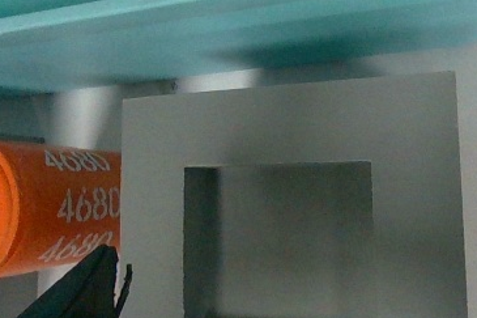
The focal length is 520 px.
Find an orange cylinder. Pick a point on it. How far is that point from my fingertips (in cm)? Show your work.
Where the fingertips would meet: at (306, 249), depth ≈ 10.0 cm
Orange cylinder: at (0, 207), depth ≈ 16.4 cm
Ahead = object depth - fingertip depth = 16.4 - 10.0 = 6.4 cm
Right of the fingertips ≈ -9.2 cm
Down from the fingertips ≈ 0.1 cm
Distance = √(ahead² + right² + down²) = √(6.4² + (-9.2)² + 0.1²) = 11.2 cm
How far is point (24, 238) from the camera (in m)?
0.16
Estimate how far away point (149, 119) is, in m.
0.15
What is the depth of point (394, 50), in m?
0.20
